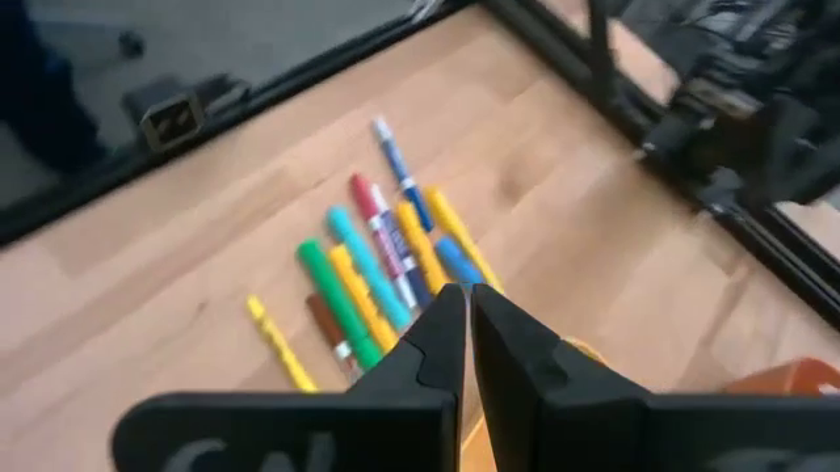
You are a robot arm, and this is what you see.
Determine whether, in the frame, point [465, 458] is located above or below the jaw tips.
below
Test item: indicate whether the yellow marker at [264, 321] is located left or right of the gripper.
left
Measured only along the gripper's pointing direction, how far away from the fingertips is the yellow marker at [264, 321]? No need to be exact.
191 millimetres
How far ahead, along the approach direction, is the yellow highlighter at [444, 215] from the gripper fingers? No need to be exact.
290 millimetres
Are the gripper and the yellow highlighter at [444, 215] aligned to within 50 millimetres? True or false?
false
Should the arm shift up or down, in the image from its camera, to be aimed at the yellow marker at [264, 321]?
down
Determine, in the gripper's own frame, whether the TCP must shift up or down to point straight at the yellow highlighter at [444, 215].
down
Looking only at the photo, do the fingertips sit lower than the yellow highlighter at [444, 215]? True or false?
true
